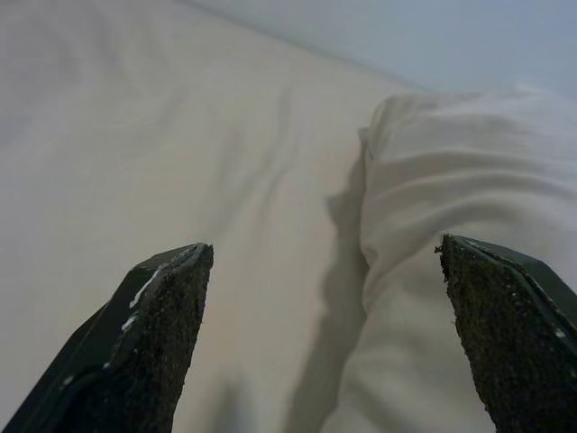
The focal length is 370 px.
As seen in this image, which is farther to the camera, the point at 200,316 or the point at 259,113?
the point at 259,113

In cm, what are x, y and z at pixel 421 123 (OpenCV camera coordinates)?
(11.8, -8.5, 33.3)

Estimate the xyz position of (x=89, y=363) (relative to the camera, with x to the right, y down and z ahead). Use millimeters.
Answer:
(-32, 23, 57)

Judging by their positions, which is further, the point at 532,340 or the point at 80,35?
the point at 80,35

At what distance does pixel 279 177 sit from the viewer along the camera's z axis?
1.261 ft

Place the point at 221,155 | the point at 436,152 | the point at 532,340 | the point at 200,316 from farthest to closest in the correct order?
the point at 221,155 → the point at 436,152 → the point at 200,316 → the point at 532,340

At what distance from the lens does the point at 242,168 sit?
37.6 centimetres

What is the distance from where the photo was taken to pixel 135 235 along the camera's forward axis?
10.66 inches

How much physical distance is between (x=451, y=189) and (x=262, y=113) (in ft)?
0.983

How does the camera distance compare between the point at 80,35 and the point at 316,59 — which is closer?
the point at 80,35

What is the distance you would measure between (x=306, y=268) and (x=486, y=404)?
0.729 ft

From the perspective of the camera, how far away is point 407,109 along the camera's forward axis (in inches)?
14.51

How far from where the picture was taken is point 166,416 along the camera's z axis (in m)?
0.076

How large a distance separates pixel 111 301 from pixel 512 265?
0.082 meters

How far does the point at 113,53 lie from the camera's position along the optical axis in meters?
0.484

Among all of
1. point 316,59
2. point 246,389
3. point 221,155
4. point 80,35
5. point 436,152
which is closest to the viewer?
point 246,389

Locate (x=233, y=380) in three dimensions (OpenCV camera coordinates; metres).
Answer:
(-0.035, 0.098, 0.220)

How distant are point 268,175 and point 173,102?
0.156 meters

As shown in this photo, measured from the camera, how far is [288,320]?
0.855 ft

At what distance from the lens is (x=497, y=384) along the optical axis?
0.252 feet

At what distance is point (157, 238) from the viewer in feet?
0.905

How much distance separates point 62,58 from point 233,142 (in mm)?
235

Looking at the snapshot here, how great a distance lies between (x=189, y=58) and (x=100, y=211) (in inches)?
14.35
